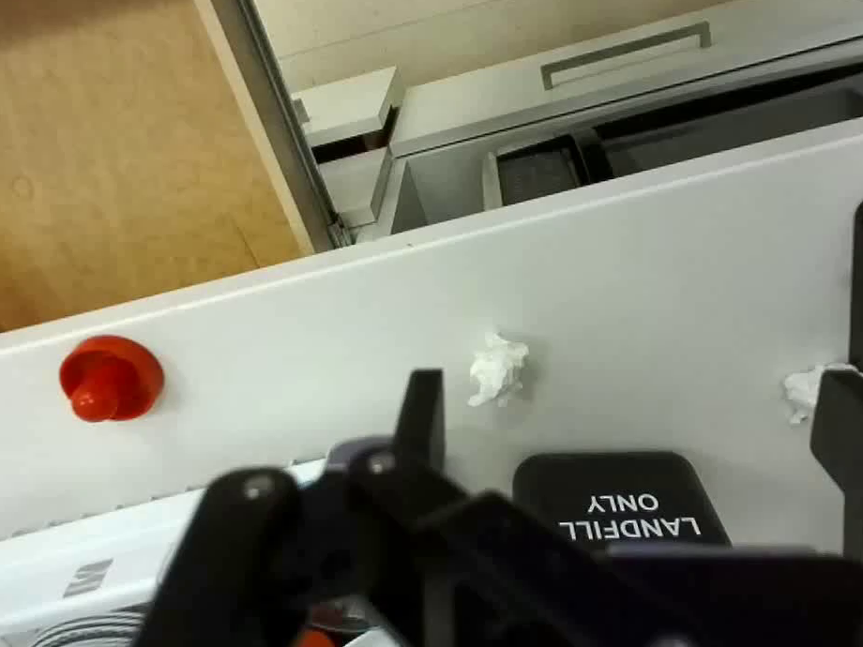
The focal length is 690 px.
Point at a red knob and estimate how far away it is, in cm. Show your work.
Pixel: (111, 371)
Edge pixels: (109, 336), (114, 419)
Size in the image = √((114 − 109)² + (419 − 336)²) = 83 px
Real size ≈ 6.7 cm
Depth = focal length × real size / size in the image = 690 × 6.7 / 83 = 55.7 cm
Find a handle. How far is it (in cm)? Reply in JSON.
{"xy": [699, 29], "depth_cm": 98.3}
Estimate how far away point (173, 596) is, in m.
0.086
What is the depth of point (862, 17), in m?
0.907
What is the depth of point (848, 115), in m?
0.807
